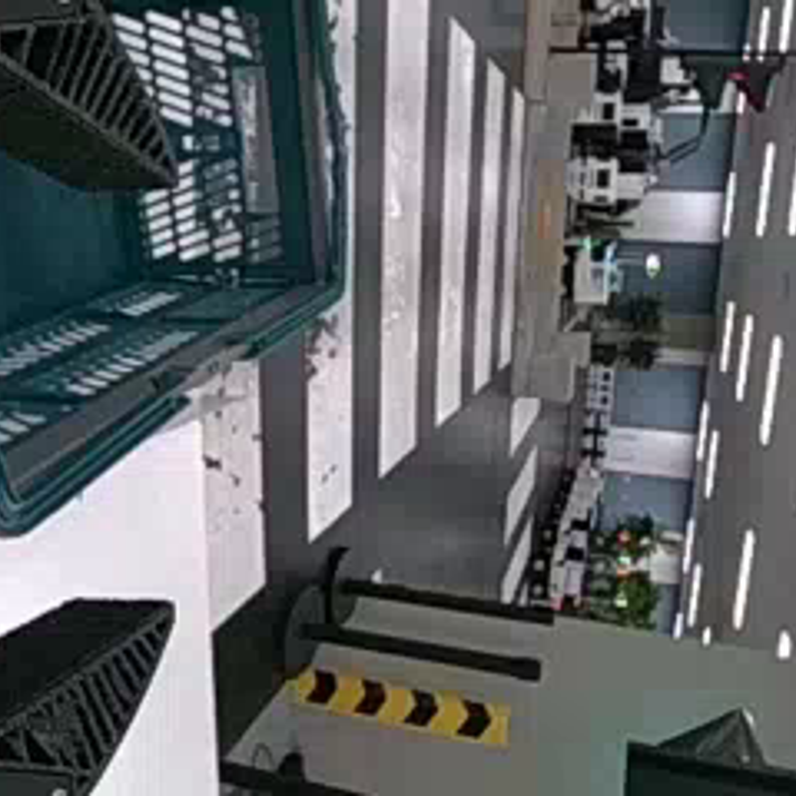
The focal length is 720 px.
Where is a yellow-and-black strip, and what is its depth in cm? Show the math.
Location: (426, 711)
Endpoints: (296, 683), (507, 728)
Size in pixels = sqrt((507 - 296)**2 + (728 - 683)**2) = 216 px
Actual size ~ 77.7 cm
Distance from the camera = focal length * actual size / size in pixels = 720 * 77.7 / 216 = 259.0 cm
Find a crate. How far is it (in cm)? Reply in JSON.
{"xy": [51, 303], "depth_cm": 43.5}
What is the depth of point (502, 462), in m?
6.539
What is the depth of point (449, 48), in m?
3.728
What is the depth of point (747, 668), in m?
2.811
